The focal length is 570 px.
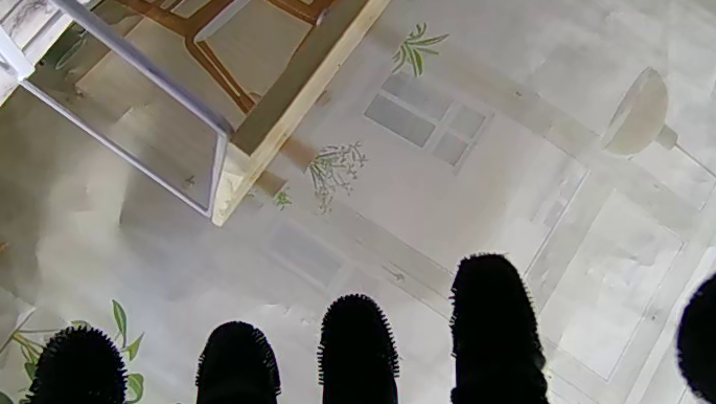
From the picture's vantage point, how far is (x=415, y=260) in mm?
709

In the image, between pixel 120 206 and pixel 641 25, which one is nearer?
pixel 120 206

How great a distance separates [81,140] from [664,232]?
2.475 feet

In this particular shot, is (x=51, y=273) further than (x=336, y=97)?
No

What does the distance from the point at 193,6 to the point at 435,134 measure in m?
0.375

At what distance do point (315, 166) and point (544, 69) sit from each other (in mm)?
333

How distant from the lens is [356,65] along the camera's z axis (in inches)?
31.33

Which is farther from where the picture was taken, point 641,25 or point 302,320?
point 641,25

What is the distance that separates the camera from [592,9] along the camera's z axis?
0.787 m

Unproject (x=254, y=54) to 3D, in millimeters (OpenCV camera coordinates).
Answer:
(-142, -203, 803)

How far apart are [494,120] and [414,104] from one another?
4.28 inches

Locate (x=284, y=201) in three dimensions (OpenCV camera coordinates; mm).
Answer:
(-93, 0, 737)

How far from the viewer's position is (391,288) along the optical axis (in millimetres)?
699

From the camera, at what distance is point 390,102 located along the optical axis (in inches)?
30.51

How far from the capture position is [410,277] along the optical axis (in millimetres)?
703

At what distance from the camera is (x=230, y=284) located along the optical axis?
0.702 m

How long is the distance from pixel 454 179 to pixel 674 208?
0.302 m

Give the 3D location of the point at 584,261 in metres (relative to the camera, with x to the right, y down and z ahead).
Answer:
(0.291, 0.076, 0.721)

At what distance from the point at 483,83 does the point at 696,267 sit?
37.6 centimetres

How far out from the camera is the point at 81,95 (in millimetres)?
734

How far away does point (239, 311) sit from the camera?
0.693 meters
